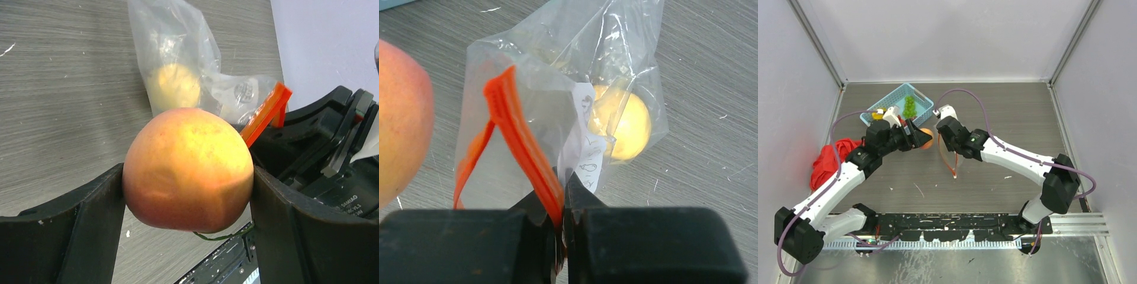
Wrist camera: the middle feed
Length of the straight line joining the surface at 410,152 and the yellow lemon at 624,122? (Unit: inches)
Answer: 8.0
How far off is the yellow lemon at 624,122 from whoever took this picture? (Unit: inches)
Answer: 9.7
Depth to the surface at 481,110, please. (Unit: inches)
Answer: 11.3
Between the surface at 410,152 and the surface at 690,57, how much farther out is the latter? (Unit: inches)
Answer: 9.2
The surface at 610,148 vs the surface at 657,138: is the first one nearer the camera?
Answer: Yes
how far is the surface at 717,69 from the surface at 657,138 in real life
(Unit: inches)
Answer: 5.1
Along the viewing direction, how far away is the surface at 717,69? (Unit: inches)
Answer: 12.6
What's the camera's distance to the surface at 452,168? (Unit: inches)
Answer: 11.3
